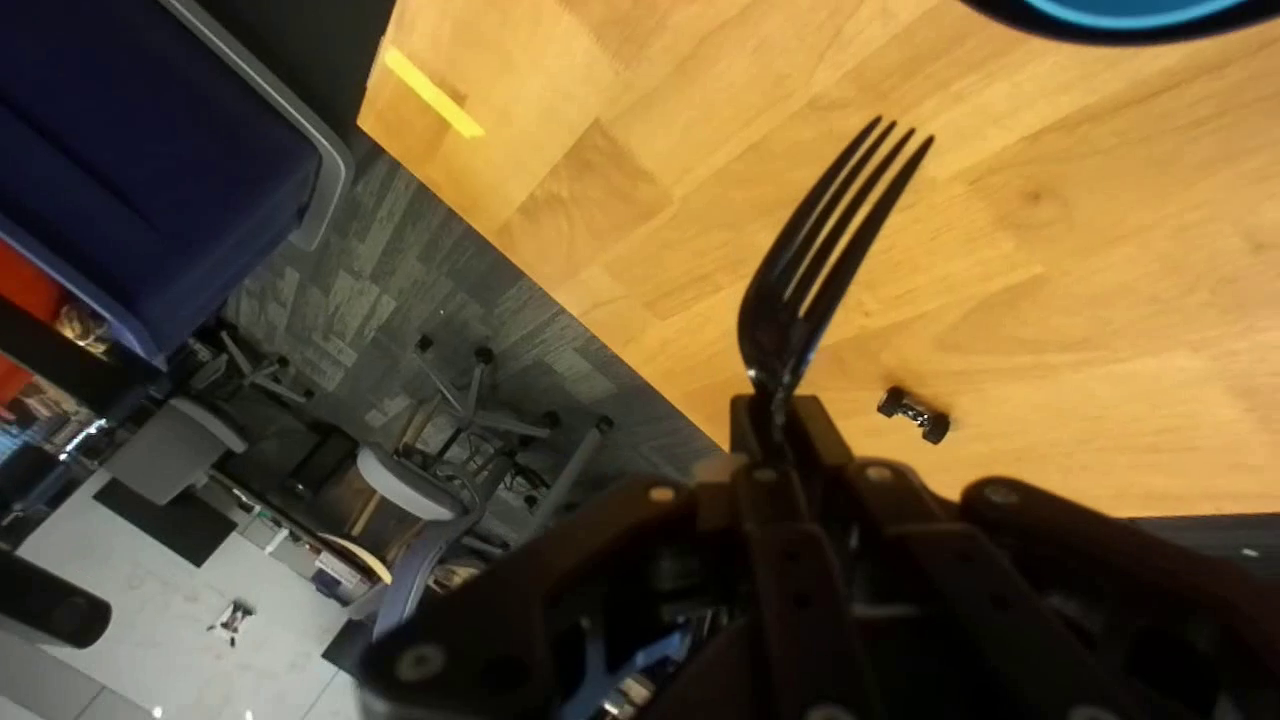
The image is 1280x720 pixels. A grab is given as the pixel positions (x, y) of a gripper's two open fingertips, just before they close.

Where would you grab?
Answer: [[876, 385], [957, 434]]

